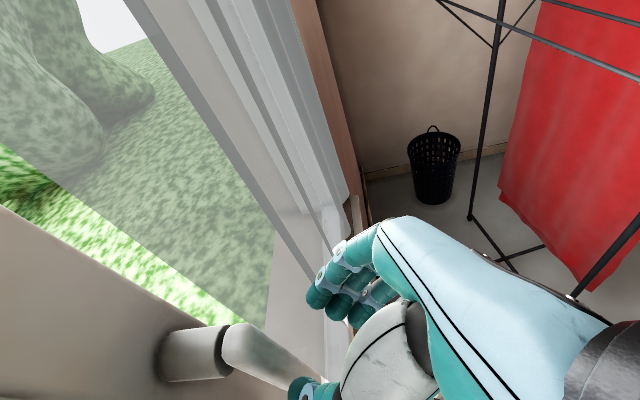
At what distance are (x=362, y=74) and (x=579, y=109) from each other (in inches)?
42.38

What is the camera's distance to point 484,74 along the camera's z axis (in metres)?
1.729

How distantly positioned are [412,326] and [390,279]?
0.091 ft

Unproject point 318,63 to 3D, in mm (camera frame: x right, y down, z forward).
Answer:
(-5, -482, 1009)

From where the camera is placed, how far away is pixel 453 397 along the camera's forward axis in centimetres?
7.1

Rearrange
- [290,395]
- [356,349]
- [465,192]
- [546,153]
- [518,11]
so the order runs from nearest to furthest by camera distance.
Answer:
[356,349] → [290,395] → [546,153] → [518,11] → [465,192]

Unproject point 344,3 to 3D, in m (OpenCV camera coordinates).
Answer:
(0.124, -0.997, 1.449)

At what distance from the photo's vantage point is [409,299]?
0.099m

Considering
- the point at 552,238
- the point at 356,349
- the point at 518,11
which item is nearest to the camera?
the point at 356,349

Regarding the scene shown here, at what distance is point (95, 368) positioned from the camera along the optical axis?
0.402 ft

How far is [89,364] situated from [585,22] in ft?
4.238

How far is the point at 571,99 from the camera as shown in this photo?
0.979 metres

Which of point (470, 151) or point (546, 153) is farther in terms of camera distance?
point (470, 151)

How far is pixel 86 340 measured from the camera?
0.121 m

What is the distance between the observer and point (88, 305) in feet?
0.410

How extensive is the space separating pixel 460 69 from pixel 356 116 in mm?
669

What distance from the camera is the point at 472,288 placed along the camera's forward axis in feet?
0.257

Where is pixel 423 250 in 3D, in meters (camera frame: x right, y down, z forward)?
(0.038, 0.018, 0.104)

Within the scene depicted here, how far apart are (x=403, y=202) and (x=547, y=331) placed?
7.004 ft

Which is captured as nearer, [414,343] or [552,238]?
[414,343]

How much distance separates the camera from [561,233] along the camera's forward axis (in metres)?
1.258

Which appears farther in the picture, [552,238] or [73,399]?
[552,238]

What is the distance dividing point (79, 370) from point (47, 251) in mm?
50
